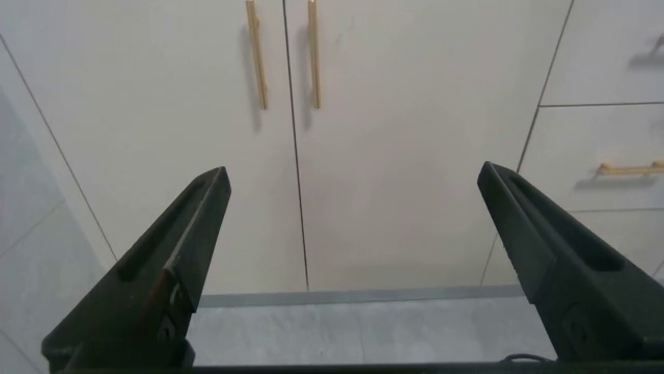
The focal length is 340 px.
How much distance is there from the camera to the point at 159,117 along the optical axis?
21.14 inches

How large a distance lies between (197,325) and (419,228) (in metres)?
0.581

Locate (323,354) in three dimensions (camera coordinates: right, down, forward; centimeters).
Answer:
(-1.0, 36.6, 76.9)

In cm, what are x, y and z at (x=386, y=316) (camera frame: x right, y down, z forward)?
(14.6, 30.3, 83.6)

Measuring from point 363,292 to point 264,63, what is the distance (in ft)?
1.911

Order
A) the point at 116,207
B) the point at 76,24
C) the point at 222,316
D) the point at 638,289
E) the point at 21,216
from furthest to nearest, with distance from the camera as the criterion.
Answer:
1. the point at 222,316
2. the point at 116,207
3. the point at 21,216
4. the point at 76,24
5. the point at 638,289

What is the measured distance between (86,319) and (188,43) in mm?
495

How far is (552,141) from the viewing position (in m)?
0.570

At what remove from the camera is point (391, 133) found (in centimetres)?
55.7

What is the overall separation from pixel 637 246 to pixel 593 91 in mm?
420

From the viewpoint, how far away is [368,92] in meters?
0.519

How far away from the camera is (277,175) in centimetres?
59.9

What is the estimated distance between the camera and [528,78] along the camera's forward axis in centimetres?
51.1

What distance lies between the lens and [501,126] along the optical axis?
55.4cm

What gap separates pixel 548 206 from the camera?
0.322 ft

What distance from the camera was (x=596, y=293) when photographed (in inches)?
2.82

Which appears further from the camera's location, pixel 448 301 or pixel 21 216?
pixel 448 301

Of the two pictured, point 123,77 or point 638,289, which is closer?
point 638,289

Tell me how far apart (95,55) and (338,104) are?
0.358 metres

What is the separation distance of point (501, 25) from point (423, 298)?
2.088 ft

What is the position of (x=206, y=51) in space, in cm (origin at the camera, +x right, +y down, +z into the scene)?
(-17.2, -20.3, 48.2)

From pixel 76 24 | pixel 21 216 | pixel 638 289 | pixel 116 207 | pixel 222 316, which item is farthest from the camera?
pixel 222 316

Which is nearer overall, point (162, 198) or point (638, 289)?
point (638, 289)
